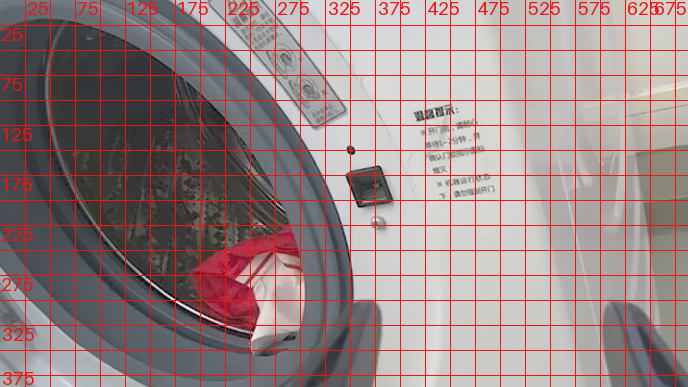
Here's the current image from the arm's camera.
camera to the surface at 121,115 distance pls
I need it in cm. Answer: 64.4
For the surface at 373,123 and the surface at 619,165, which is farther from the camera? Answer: surface at 619,165
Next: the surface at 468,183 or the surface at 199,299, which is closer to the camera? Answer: surface at 468,183
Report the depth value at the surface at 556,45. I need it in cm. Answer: 29.6
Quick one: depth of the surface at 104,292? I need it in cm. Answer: 53.3
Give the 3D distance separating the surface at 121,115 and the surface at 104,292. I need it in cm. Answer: 20.0
